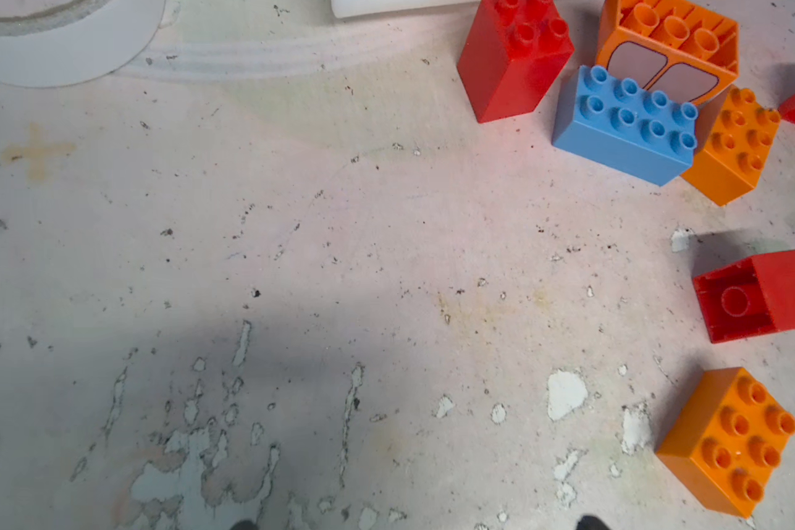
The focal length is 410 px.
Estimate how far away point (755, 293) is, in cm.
18.6
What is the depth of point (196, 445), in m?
0.146
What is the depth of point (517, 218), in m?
0.195
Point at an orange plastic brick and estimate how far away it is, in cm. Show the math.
Pixel: (732, 431)
Opposite edges: (695, 496), (764, 386)
Size in pixels = sqrt((764 - 695)^2 + (496 - 386)^2) = 130 px
True size: about 5.2 cm
Distance from the camera = focal length * true size / size in pixels = 410 * 5.2 / 130 = 16.4 cm
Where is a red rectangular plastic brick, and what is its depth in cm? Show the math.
Pixel: (773, 292)
Opposite edges: (759, 255), (775, 331)
Size in pixels = sqrt((775 - 759)^2 + (331 - 255)^2) = 78 px
True size: about 3.1 cm
Distance from the camera = focal length * true size / size in pixels = 410 * 3.1 / 78 = 16.3 cm
